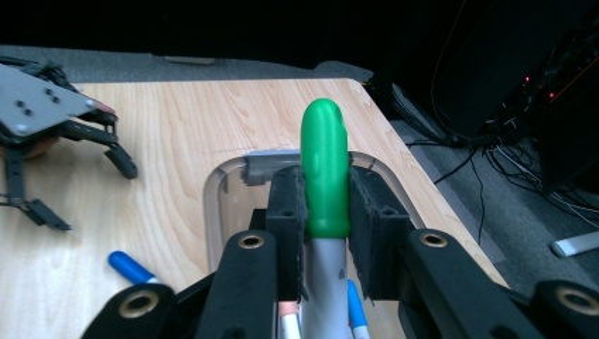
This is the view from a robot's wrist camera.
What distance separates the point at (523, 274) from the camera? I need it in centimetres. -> 121.1 centimetres
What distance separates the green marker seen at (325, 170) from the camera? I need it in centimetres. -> 10.3 centimetres
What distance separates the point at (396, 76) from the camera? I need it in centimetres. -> 155.4 centimetres
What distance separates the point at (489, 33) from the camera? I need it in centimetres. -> 124.8 centimetres
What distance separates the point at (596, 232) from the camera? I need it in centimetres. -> 142.4 centimetres
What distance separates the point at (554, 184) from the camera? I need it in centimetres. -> 145.4 centimetres
